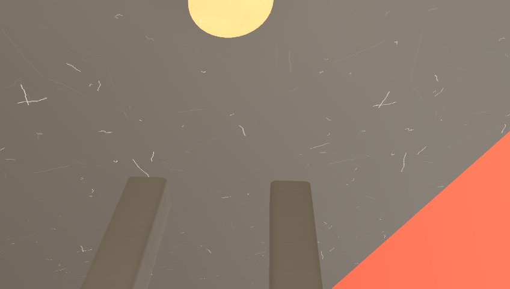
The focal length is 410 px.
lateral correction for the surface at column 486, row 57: Right.
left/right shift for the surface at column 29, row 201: 24.4 centimeters to the left.
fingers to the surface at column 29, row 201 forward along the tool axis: 24.4 centimeters.
